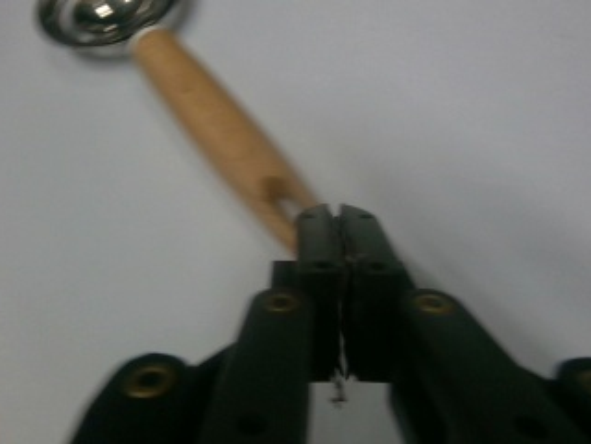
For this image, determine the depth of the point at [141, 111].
Maybe 17.4 cm.

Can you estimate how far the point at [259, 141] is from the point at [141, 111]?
I'd say 6.8 cm.

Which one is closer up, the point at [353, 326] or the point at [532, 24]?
The point at [353, 326] is in front.

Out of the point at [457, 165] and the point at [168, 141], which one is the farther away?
The point at [168, 141], by depth.

